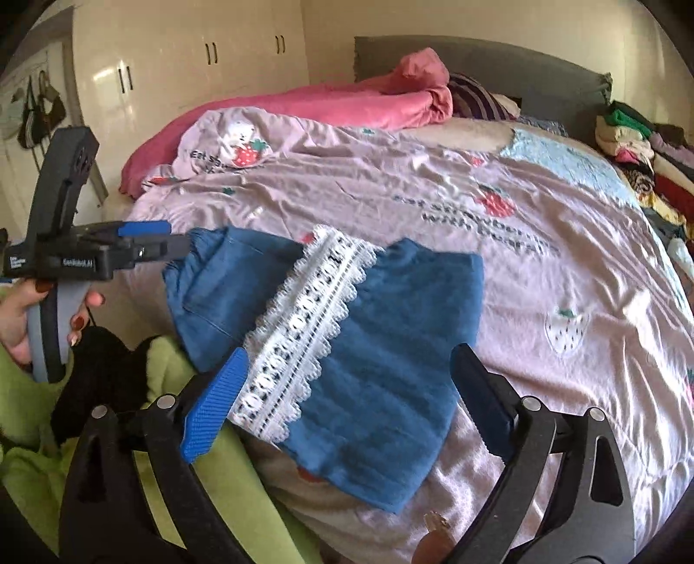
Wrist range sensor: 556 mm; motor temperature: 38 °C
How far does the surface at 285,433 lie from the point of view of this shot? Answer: Depth: 0.166 meters.
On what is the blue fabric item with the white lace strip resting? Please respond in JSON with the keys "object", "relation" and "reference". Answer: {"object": "blue fabric item with white lace strip", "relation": "on", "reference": "bed"}
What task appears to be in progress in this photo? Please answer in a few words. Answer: Handling or folding a garment
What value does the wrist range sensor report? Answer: The wrist range sensor reports 556 mm.
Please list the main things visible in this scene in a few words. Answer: Bed, blue denim garment, lace trim, pink blanket, striped pillow, cupboards, clothes pile, hand-held gripper
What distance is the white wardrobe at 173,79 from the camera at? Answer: Around 1.333 meters.
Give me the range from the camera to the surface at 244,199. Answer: About 0.465 meters.
